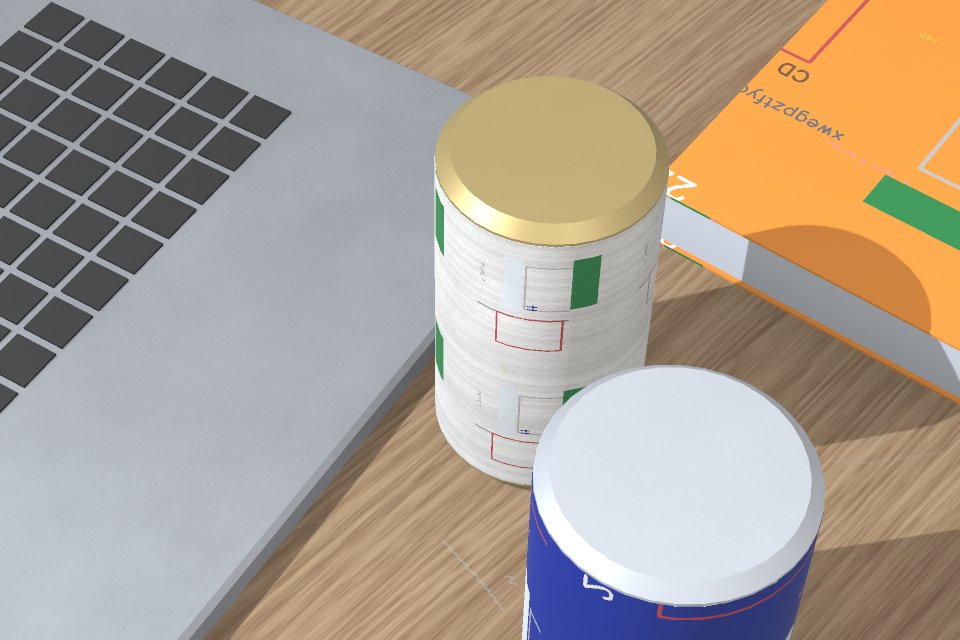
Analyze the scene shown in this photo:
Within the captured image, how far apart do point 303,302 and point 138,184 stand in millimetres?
80

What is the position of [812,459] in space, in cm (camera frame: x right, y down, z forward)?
(8.4, 3.5, 50.2)

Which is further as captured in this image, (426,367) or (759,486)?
(426,367)

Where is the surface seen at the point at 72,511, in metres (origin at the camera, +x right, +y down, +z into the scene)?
(-0.125, 0.059, 0.604)

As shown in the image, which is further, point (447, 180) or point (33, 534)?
point (33, 534)

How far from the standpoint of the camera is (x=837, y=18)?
0.734 m

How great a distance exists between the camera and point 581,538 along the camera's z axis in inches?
19.04

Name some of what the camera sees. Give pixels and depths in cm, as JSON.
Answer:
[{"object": "can", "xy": [540, 259], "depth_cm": 53.9}]

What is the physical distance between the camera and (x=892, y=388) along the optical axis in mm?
655

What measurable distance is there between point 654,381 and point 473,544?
0.397ft

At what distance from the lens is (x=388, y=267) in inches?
26.36

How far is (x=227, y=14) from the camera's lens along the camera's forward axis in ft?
2.460

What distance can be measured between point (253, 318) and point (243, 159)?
2.87 inches

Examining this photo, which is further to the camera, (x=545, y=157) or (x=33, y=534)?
(x=33, y=534)

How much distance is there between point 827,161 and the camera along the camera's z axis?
2.251 feet

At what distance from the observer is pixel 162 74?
0.727 m

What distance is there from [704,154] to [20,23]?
0.263 metres

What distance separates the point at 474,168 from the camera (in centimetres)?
54.7
